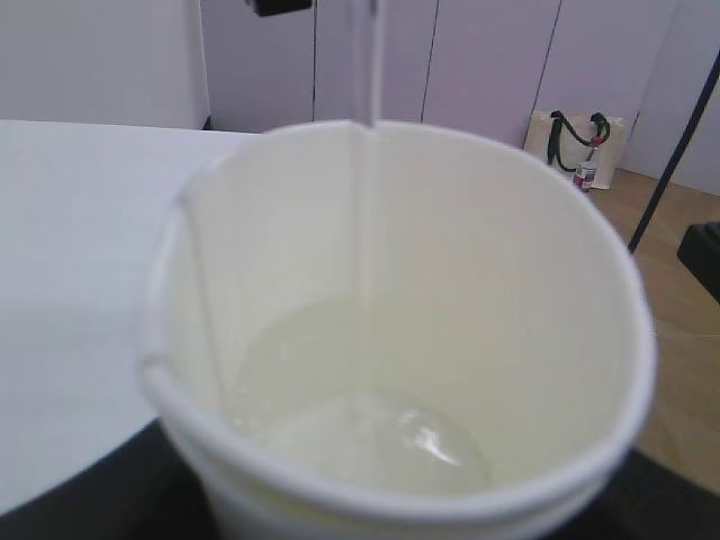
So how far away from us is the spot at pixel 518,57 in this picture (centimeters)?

approximately 163.1 centimeters

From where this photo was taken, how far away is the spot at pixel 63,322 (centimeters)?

approximately 27.3 centimeters

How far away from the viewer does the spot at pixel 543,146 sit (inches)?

approximately 71.3 inches

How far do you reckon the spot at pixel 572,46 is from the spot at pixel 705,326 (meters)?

approximately 0.866 meters

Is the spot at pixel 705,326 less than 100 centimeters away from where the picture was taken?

no

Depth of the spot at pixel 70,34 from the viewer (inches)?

approximately 32.9 inches

